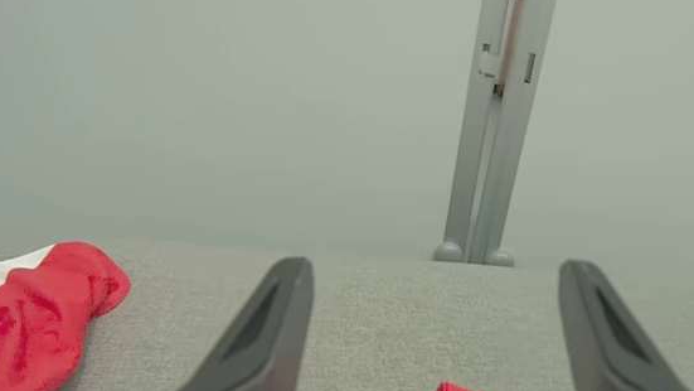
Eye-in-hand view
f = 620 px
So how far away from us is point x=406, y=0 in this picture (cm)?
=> approximately 71.8 cm
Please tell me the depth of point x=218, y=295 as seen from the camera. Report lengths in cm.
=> approximately 41.7 cm
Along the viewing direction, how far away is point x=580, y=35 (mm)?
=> approximately 719 mm
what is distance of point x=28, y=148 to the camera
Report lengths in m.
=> approximately 0.781 m
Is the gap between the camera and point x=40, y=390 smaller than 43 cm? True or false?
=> true
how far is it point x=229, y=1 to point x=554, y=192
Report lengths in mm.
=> approximately 458 mm
